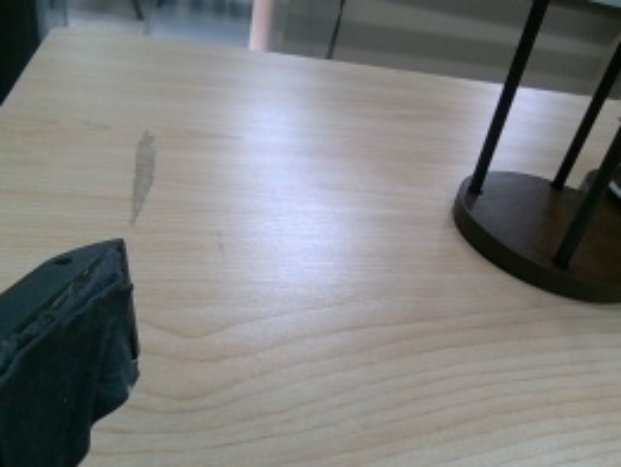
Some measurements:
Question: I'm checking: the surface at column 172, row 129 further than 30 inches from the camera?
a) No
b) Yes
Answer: a)

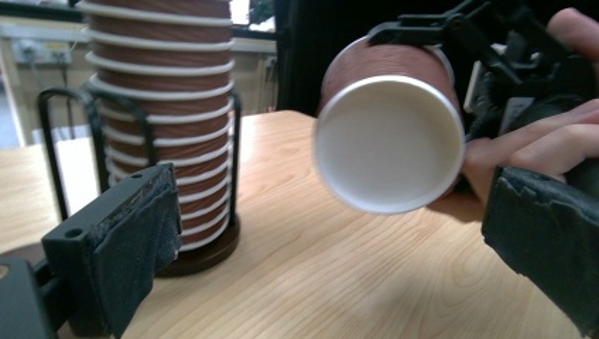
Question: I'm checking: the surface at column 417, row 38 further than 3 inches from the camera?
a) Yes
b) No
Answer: a)

